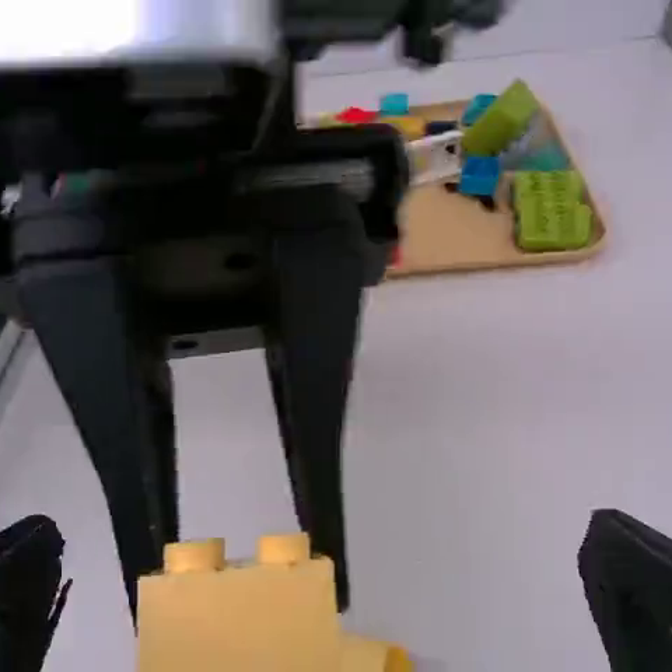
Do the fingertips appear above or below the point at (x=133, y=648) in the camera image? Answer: Above.
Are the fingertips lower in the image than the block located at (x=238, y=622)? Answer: No.
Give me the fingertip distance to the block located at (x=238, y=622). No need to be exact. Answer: 0.02 m.
